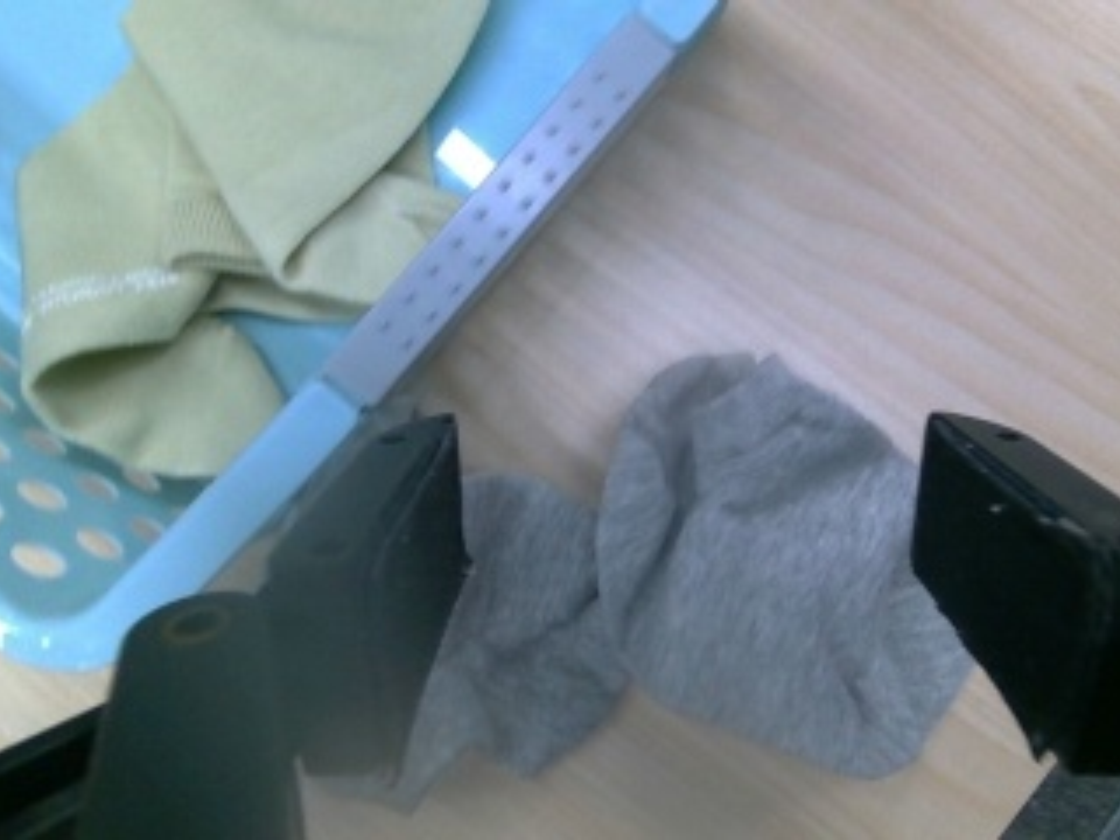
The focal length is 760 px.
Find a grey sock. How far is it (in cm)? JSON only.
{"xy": [778, 631], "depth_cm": 19.2}
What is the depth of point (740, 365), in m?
0.205
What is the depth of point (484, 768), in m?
0.204
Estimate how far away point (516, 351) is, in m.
0.206
